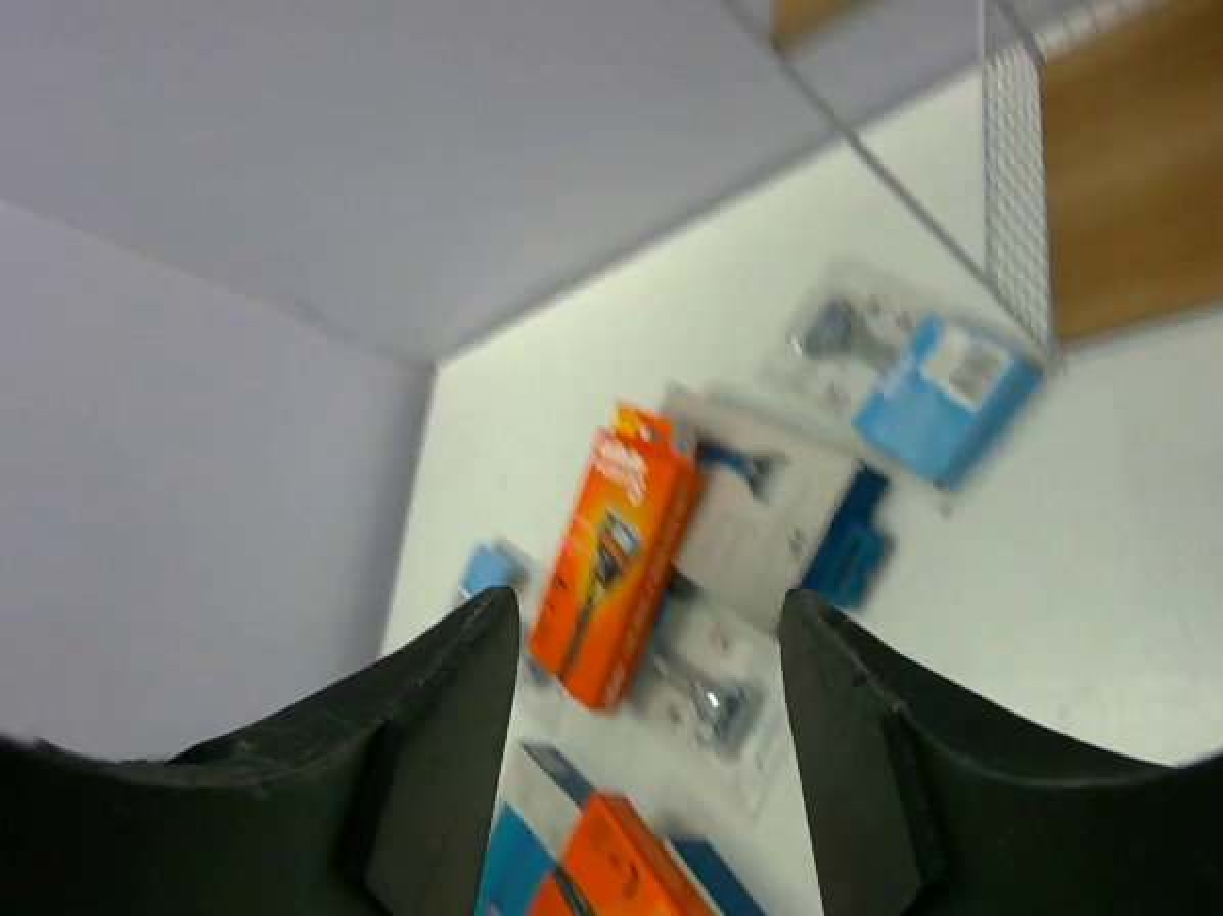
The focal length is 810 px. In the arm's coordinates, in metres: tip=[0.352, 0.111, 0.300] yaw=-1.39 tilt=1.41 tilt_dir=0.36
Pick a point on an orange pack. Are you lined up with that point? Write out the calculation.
Orange pack: pixel (639, 495)
Spot straight below the gripper: (1166, 753)
Error right in the image ≈ -0.255 m
Error up in the image ≈ 0.189 m
Image right, in the arm's axes = (cos(yaw), sin(yaw)) = (cos(-1.39), sin(-1.39)) = (0.180, -0.984)
Image up, in the arm's axes = (-sin(yaw), cos(yaw)) = (0.984, 0.180)
Move = error right × image right + error up × image up = -0.255 × (0.180, -0.984) + 0.189 × (0.984, 0.180) = (0.140, 0.285) m
Goal = tip + move = (0.352, 0.111) + (0.140, 0.285) = (0.492, 0.396) m
Distance to move = √(0.140² + 0.285²) = 0.318 m
Lined up (within 0.02 m)? 0.318 ≥ 0.02, so no
